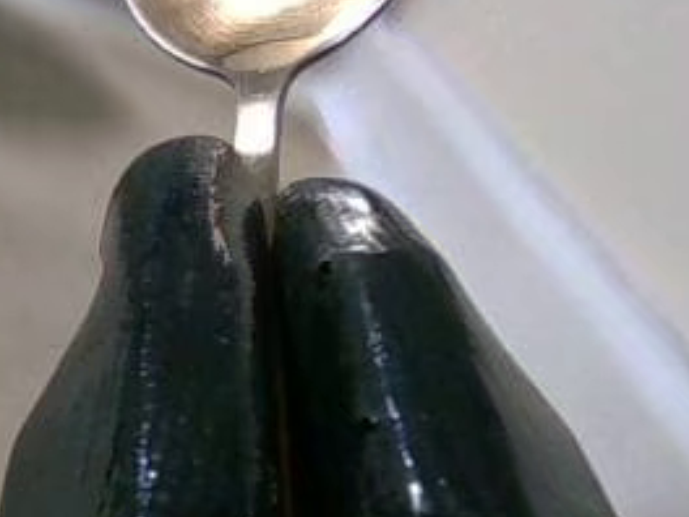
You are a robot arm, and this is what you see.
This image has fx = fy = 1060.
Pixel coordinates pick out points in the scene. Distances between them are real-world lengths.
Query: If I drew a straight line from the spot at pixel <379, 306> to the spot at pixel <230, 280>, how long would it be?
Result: 10 millimetres
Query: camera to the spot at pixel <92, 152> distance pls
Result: 203 millimetres
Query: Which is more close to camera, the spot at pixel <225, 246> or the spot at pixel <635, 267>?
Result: the spot at pixel <225, 246>
